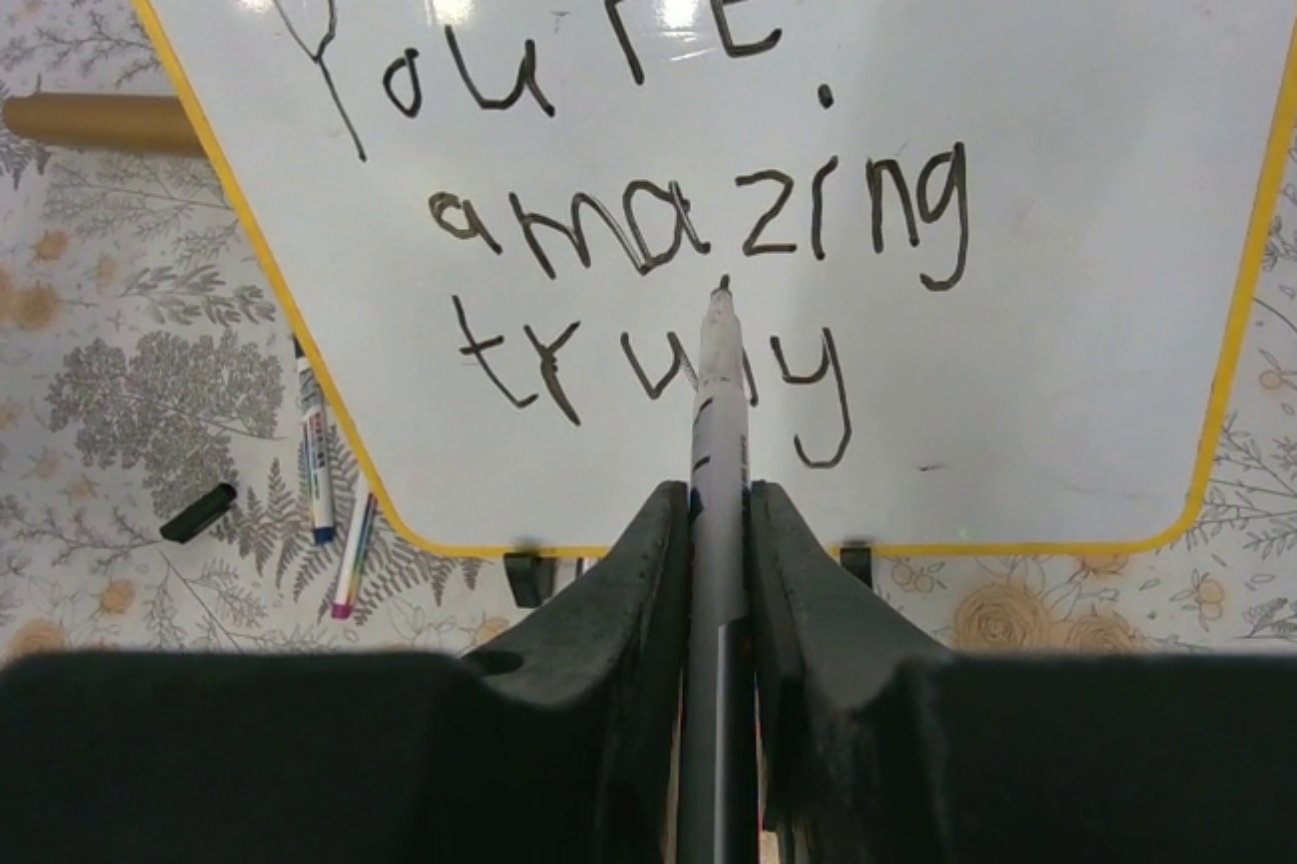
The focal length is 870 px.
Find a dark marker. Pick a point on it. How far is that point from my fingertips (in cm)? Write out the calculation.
Where the fingertips would meet: at (719, 501), depth ≈ 14.9 cm
Dark marker: at (208, 509), depth ≈ 45.3 cm
Forward = object depth - fingertip depth = 45.3 - 14.9 = 30.4 cm
Right of the fingertips ≈ -27.2 cm
Down from the fingertips ≈ 4.3 cm
Total distance = √(forward² + right² + down²) = √(30.4² + (-27.2)² + 4.3²) = 41.0 cm
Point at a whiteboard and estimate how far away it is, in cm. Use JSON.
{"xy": [912, 114], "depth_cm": 26.1}
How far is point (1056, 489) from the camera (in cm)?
34.1
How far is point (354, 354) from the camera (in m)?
0.34
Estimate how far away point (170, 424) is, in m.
0.48
